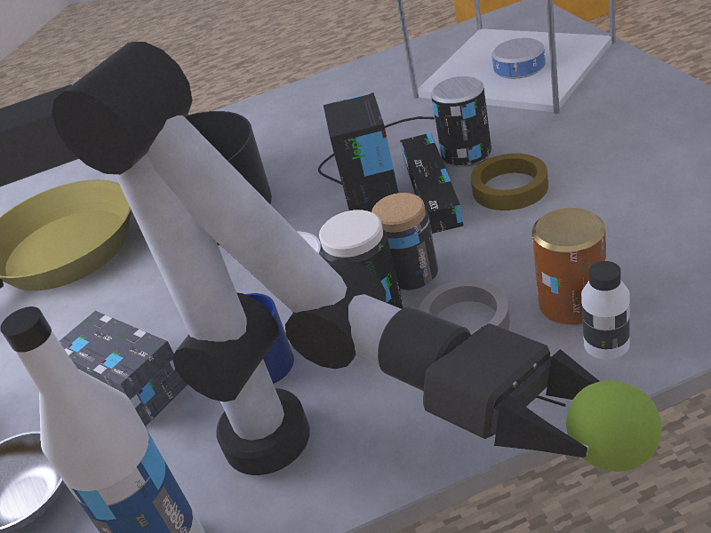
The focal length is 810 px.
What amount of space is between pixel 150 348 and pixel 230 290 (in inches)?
8.87

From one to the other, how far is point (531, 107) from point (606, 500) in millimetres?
737

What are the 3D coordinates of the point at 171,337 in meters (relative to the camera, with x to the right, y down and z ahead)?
(-0.230, 0.088, 1.007)

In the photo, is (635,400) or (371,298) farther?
(371,298)

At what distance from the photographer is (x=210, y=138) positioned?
124.9 centimetres

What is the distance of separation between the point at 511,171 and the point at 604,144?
139 millimetres

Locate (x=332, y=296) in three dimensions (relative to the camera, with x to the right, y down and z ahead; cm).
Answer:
(-2.0, 2.6, 71.6)

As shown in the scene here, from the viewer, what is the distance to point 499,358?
0.652 m

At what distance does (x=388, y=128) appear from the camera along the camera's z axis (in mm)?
1302

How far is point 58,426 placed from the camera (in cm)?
61.0

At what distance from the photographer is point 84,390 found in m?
0.614

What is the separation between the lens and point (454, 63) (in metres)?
1.407

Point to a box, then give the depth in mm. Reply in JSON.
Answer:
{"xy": [361, 151], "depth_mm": 1018}

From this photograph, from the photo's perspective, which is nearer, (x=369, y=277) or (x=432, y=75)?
(x=369, y=277)

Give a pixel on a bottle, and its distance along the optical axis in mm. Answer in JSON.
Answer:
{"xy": [605, 312], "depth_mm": 789}

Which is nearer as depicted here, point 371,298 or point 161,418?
point 371,298

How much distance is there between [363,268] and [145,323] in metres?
0.406

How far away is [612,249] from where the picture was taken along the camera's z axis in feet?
3.149

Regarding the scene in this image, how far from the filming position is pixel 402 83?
141.5 cm
